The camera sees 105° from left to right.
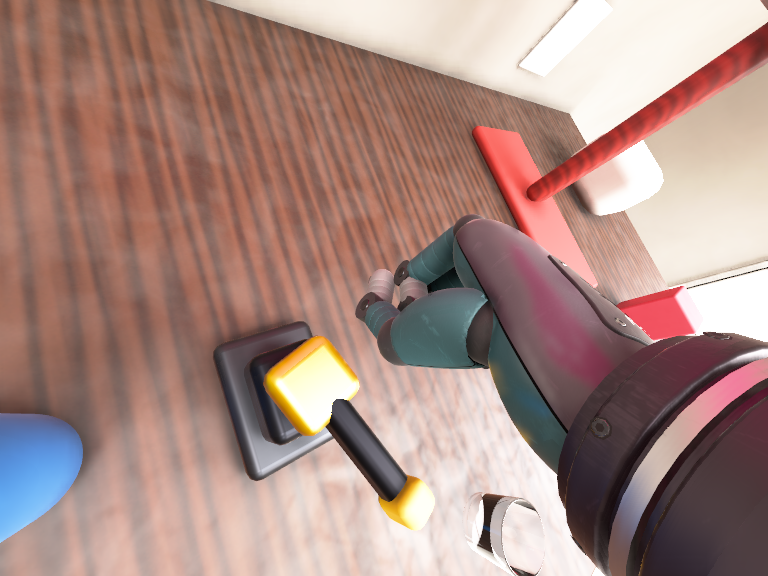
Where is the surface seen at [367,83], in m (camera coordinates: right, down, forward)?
(-0.030, -0.371, 0.541)

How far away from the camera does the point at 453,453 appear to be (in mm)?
368

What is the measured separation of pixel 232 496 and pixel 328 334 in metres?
0.163

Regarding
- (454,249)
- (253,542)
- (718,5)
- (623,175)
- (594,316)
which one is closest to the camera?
(594,316)

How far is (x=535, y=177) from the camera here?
2.334ft

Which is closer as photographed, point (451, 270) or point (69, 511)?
point (451, 270)

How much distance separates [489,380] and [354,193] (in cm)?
33.9

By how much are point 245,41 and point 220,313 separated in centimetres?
40.4

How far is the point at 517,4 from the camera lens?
24.11 inches

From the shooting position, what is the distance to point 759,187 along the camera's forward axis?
1.338 metres

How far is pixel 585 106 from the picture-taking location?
1132 mm

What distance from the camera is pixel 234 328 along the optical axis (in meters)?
0.291

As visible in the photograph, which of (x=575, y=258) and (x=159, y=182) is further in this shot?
(x=575, y=258)

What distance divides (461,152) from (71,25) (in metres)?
0.582

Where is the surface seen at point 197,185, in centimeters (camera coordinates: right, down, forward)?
(-20.1, -11.0, 32.1)

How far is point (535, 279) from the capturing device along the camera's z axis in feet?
0.295

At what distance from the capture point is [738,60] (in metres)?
0.392

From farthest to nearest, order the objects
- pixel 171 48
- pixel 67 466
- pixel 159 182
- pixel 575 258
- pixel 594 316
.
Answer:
pixel 575 258, pixel 171 48, pixel 159 182, pixel 67 466, pixel 594 316

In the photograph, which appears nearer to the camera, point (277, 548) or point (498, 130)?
point (277, 548)

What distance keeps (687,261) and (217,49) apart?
217.1cm

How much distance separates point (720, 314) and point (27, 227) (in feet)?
7.599

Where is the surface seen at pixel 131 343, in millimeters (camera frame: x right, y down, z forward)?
(-210, 46, 248)

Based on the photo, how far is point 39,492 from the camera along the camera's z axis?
0.508ft
